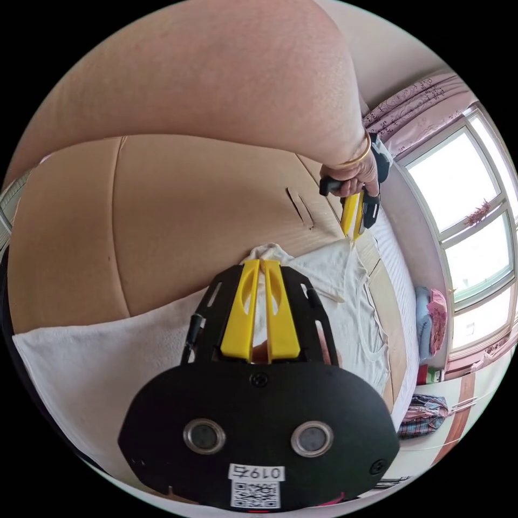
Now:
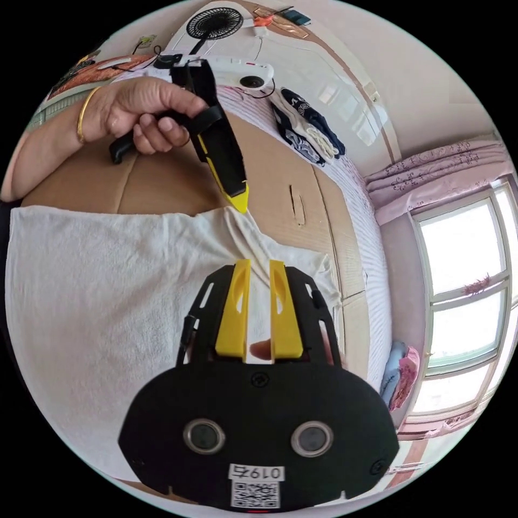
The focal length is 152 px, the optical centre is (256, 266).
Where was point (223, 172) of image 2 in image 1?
moved
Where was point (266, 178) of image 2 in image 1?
[267, 194]
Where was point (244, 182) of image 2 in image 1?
moved
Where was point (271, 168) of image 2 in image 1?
[265, 179]
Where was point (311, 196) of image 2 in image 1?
[308, 190]
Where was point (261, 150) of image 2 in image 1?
[248, 163]
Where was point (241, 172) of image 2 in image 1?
moved
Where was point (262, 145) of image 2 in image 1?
[246, 156]
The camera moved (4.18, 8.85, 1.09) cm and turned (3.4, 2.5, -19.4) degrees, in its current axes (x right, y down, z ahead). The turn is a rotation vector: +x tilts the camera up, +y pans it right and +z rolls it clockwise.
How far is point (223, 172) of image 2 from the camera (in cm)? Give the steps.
Match in image 1: it moved, so can't triangulate
Estimated depth ≈ 19.5 cm
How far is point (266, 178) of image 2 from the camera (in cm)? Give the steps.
Match in image 1: (267, 194)
Lens distortion: too large to triangulate
Estimated depth ≈ 37.8 cm
